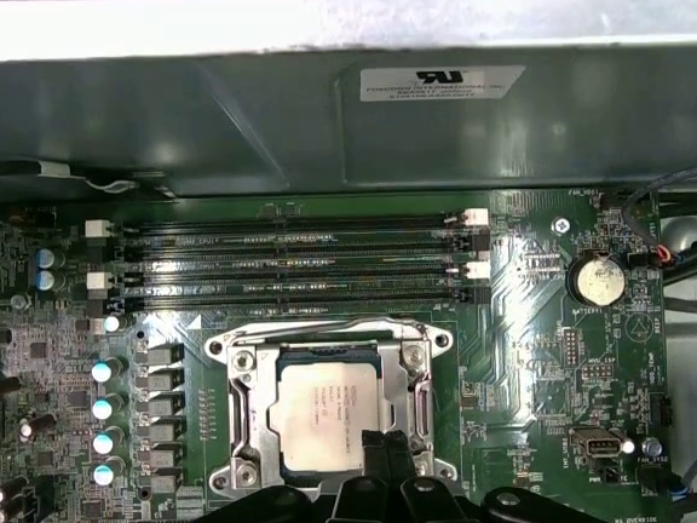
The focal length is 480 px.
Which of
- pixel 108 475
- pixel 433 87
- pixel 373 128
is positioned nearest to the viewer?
pixel 433 87

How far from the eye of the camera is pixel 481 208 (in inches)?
7.25

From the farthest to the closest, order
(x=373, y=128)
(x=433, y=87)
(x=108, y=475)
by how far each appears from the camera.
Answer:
(x=108, y=475) > (x=373, y=128) > (x=433, y=87)

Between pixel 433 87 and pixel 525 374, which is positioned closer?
pixel 433 87

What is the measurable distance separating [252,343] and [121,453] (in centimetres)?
7.2

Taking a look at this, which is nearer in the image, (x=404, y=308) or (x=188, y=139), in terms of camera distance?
(x=188, y=139)

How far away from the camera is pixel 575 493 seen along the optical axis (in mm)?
198

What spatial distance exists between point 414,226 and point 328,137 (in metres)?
0.080

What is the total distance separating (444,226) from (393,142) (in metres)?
0.072

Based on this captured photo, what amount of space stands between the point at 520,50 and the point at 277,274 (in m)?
0.156

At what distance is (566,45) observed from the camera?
0.175 feet

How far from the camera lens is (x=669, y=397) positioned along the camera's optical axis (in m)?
0.194

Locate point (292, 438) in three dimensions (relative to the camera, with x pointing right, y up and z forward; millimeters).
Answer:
(-23, -71, 192)

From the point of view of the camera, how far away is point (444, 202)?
0.200 m

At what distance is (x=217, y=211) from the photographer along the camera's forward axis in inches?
7.92

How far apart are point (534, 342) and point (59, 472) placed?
0.676 ft

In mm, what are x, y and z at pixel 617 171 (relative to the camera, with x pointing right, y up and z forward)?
(103, 34, 179)

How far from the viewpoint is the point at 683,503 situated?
178mm

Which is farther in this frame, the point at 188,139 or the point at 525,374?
the point at 525,374

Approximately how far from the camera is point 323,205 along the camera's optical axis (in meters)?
0.201

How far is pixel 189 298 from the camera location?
200mm

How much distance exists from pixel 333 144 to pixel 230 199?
0.265 ft

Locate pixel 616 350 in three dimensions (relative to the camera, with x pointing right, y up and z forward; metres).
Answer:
(0.114, -0.038, 0.200)
